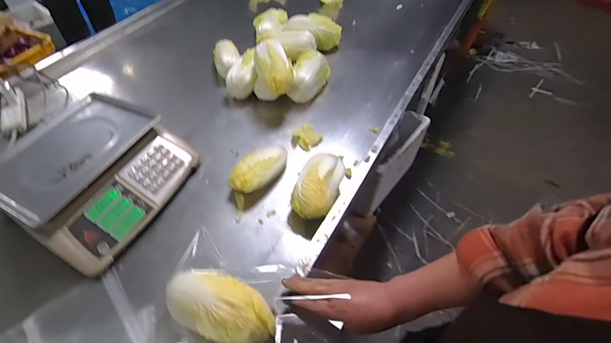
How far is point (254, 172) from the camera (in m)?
0.666
